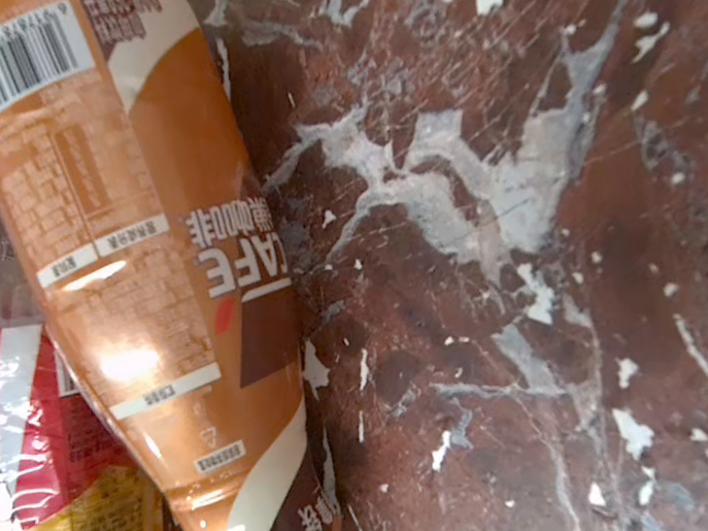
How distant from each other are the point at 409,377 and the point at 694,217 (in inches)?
2.83

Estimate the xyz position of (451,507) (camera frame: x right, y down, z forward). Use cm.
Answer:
(2.3, 5.5, 16.4)

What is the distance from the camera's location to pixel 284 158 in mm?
186

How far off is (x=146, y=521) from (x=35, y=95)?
0.124 metres

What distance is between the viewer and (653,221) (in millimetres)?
131

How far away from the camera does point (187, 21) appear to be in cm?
16.4

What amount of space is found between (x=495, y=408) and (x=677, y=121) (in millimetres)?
66

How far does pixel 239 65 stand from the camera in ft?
0.631

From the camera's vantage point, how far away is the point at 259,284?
15.7cm

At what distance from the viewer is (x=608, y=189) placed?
0.446 ft

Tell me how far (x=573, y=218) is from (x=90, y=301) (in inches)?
3.96

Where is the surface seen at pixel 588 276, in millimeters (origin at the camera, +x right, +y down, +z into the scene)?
(47, 3, 139)

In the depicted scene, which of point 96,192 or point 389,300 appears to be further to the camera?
point 389,300

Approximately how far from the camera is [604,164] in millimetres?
136

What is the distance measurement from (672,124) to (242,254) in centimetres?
9.0

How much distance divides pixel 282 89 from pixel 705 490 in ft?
0.429

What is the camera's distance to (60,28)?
145 mm

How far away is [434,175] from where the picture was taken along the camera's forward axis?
15.9 cm

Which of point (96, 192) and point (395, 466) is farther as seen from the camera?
point (395, 466)

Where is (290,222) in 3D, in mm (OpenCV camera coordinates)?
(-17, -10, 187)

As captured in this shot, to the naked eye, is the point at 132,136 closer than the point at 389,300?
Yes
